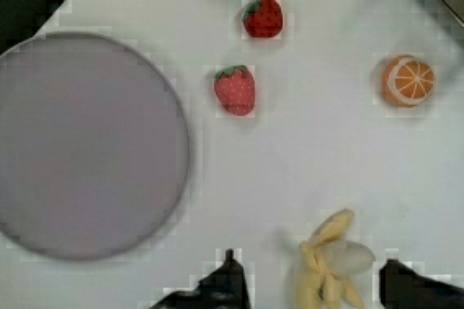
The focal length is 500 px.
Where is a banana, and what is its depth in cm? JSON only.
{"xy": [329, 265], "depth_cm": 57.9}
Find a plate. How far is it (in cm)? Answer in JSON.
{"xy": [75, 147], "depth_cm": 56.7}
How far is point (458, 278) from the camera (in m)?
0.59
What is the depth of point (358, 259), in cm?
58.3
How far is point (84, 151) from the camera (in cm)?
56.9
